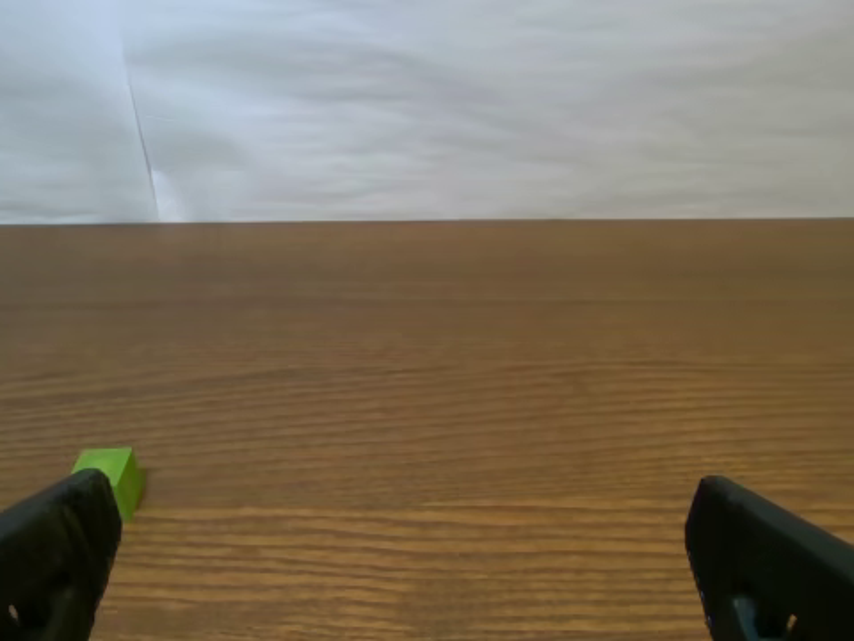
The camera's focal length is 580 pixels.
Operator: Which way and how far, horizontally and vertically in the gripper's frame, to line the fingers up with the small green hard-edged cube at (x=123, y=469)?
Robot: left: 0.145 m, down: 0.133 m
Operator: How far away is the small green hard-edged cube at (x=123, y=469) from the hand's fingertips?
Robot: approximately 0.249 m
